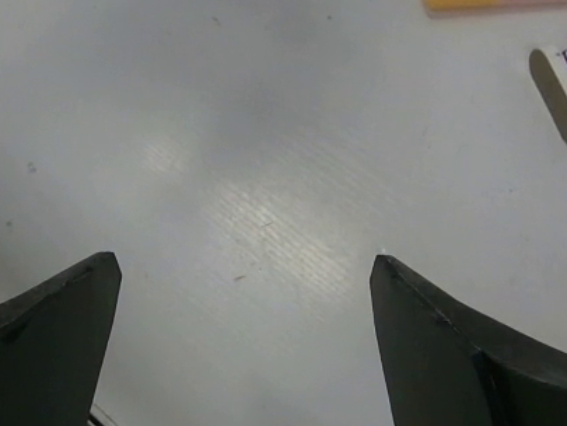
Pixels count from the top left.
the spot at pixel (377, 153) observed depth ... 33cm
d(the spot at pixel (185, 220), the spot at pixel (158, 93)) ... 9cm
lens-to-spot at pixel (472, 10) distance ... 34cm
